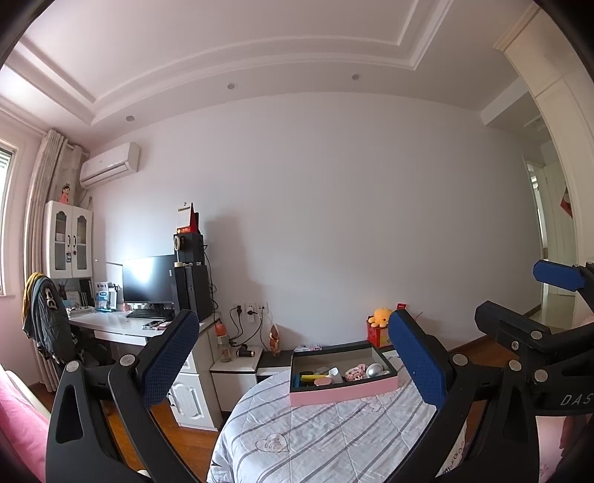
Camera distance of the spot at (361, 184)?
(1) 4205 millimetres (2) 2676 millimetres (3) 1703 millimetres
(3) 1703 millimetres
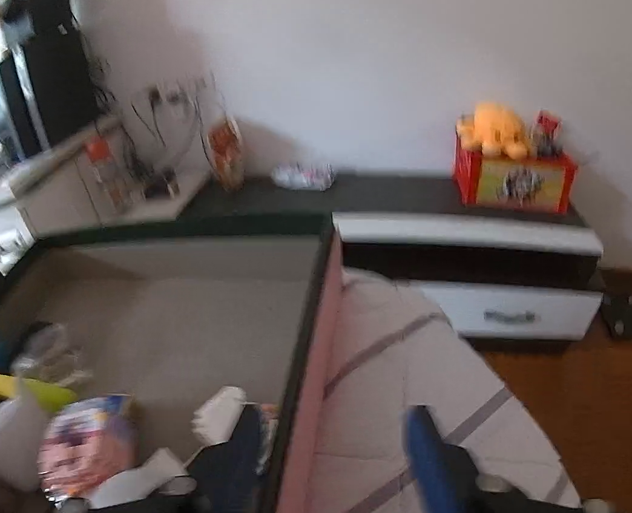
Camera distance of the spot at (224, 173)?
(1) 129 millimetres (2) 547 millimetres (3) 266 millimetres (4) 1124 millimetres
(4) 1124 millimetres
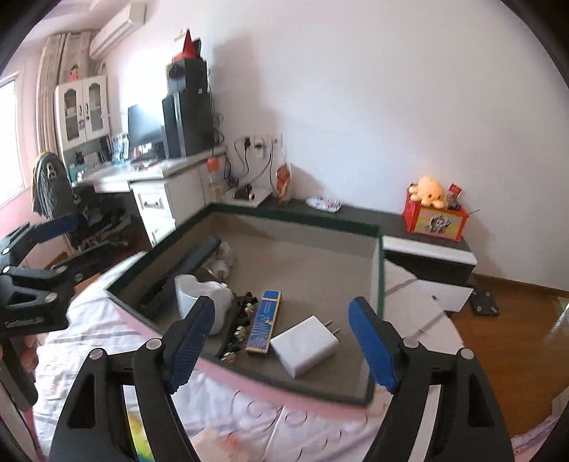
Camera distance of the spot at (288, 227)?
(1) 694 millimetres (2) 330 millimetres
(2) 330 millimetres
